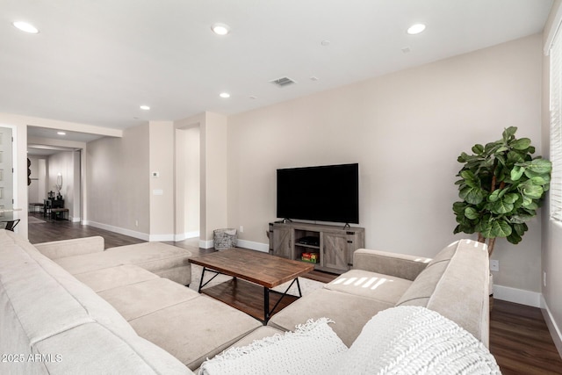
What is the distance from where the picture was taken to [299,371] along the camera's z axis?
83cm

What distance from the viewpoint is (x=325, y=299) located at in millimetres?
1729

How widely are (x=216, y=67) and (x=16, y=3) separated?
1728 mm

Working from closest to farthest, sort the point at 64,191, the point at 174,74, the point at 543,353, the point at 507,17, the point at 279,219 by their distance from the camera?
the point at 543,353
the point at 507,17
the point at 174,74
the point at 279,219
the point at 64,191

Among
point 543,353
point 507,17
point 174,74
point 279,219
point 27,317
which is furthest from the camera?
point 279,219

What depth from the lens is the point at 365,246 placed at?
3662 mm

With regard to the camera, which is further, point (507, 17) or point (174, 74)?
point (174, 74)

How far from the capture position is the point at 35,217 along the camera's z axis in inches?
402

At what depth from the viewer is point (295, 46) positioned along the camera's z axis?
9.07 ft

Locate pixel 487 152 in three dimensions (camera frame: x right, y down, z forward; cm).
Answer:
(191, -32, 244)

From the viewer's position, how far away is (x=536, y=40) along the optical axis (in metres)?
2.60

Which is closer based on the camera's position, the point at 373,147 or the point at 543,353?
the point at 543,353

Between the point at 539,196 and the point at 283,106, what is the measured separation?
3538 millimetres

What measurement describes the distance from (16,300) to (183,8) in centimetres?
223

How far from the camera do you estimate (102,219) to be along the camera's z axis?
24.6ft

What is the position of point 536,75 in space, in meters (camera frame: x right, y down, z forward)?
(2.51, -1.11, 2.61)

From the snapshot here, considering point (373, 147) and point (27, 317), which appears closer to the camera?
point (27, 317)

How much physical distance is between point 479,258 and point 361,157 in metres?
2.47

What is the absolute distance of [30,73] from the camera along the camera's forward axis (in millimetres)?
3342

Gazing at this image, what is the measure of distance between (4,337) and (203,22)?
246 centimetres

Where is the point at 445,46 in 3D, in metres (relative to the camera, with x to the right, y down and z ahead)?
(1.75, -1.49, 2.81)

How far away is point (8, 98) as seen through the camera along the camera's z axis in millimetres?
4273

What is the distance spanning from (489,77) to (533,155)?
0.92m
